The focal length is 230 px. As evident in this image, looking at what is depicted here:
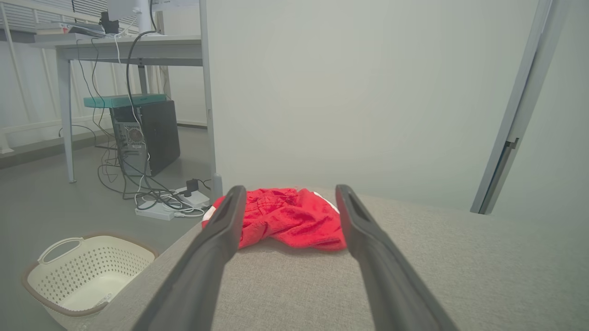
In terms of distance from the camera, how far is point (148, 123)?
1.436m

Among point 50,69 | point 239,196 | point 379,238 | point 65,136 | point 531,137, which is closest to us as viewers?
point 379,238

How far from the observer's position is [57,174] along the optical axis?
1.458 m

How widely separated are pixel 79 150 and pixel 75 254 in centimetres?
181.7

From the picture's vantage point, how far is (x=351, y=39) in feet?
2.187

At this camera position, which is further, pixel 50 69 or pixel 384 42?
pixel 50 69

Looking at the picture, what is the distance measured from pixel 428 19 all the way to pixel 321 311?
759 mm

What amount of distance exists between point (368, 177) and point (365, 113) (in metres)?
0.220

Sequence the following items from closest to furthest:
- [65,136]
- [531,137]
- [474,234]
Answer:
1. [474,234]
2. [531,137]
3. [65,136]

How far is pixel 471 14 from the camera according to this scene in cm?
57.4

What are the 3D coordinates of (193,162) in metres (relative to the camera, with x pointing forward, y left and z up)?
(1.888, 0.840, 0.107)

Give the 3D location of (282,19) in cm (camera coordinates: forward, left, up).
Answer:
(69.3, 3.4, 48.4)

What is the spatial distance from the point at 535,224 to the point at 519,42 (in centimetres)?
48.6

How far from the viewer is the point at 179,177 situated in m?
1.561

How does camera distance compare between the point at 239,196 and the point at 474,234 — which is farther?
the point at 474,234

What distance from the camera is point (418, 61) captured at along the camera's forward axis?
64.3 centimetres

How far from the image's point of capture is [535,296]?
255mm

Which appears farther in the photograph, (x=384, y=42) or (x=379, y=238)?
(x=384, y=42)

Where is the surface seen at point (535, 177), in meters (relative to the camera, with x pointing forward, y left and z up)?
(0.661, -0.744, -0.010)

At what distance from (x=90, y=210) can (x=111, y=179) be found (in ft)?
1.338

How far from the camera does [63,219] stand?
39.81 inches

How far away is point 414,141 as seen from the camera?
0.717m

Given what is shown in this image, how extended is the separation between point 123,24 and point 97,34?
13.1cm
